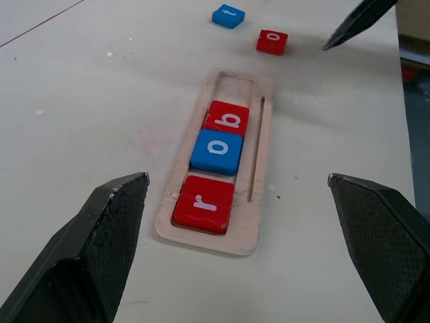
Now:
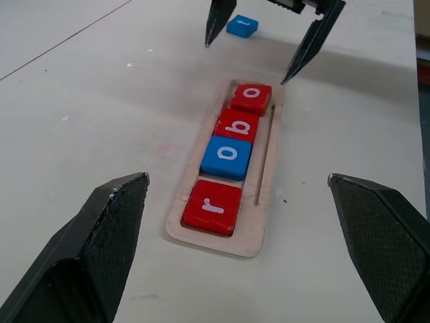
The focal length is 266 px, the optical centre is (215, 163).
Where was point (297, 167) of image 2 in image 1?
[289, 162]
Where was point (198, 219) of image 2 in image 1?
[190, 217]
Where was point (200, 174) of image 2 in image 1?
[190, 170]
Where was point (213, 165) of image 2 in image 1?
[204, 160]
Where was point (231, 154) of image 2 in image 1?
[222, 148]
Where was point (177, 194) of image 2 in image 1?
[166, 191]
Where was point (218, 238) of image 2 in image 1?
[211, 237]
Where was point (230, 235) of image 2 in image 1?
[224, 233]
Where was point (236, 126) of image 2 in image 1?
[226, 119]
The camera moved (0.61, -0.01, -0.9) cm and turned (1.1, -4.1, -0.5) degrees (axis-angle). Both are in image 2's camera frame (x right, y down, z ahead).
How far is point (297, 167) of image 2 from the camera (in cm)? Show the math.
In image 1: (289, 162)
Lens distortion: small
Corrected for the turn = (289, 162) rotated by (-1.1, 4.1, 0.5) degrees = (310, 168)
Disparity in x = 310 - 297 = 13 px
Pixels from centre = 310 - 215 = 95 px
Depth = (focal length * move right - pixels from centre * move ahead) / disparity = (266 * 0.61 - 95 * (-0.9)) / 13 = (162.26 - (-85.5)) / 13 = 247.76 / 13 = 19.1 cm
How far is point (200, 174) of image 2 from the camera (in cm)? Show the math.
In image 1: (190, 170)
Lens distortion: small
Corrected for the turn = (190, 170) rotated by (-1.1, 4.1, 0.5) degrees = (209, 175)
Disparity in x = 209 - 200 = 9 px, too small to triangulate
Estimated depth: about 18.7 cm
